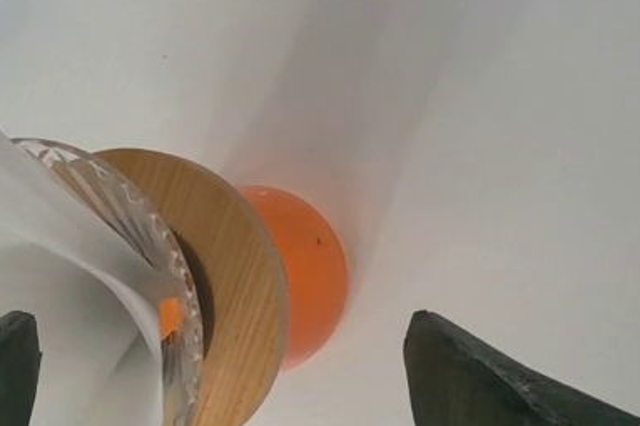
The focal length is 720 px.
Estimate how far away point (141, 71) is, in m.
0.373
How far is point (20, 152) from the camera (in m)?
0.162
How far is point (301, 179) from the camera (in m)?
0.345
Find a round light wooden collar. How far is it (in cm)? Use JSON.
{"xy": [216, 224], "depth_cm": 21.1}
